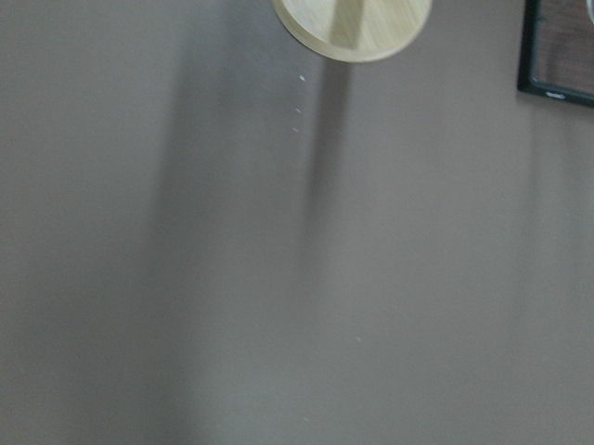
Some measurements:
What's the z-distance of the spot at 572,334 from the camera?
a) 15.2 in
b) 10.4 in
a) 15.2 in
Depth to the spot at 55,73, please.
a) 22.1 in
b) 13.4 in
b) 13.4 in
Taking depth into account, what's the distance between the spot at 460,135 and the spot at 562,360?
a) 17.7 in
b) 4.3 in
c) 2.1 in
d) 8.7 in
d) 8.7 in
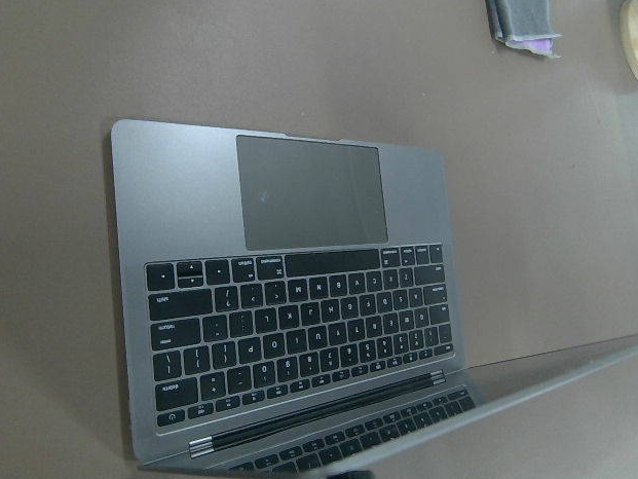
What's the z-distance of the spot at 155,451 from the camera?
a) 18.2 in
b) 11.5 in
b) 11.5 in
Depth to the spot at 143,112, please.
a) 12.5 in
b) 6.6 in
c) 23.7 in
a) 12.5 in
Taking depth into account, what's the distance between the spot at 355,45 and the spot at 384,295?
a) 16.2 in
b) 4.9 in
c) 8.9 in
c) 8.9 in
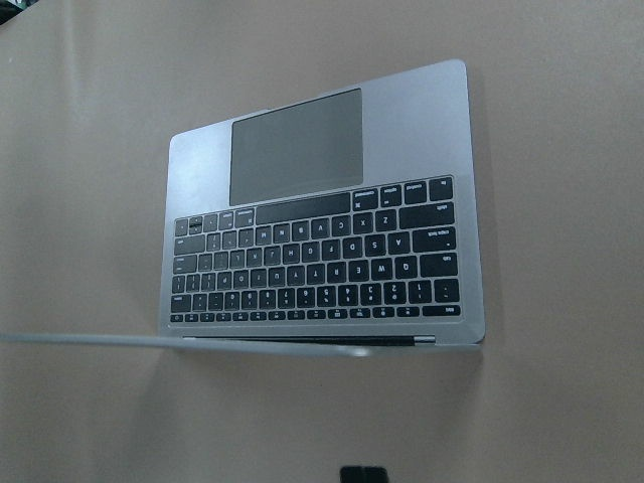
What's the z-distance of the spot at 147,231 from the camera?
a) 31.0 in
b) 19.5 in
b) 19.5 in
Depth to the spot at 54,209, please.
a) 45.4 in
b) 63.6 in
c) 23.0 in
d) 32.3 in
c) 23.0 in
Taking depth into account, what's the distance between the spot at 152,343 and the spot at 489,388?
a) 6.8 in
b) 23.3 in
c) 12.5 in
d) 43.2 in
c) 12.5 in
